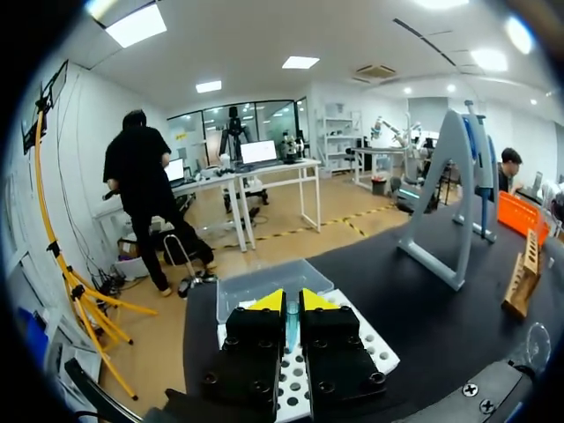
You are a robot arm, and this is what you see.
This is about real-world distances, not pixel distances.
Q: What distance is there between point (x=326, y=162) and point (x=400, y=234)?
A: 4.30 m
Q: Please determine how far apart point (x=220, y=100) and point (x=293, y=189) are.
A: 3.72 m
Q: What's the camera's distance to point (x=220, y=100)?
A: 4.40 m
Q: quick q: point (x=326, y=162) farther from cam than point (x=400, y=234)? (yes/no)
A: Yes
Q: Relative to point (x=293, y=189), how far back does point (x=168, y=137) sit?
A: 0.61 m
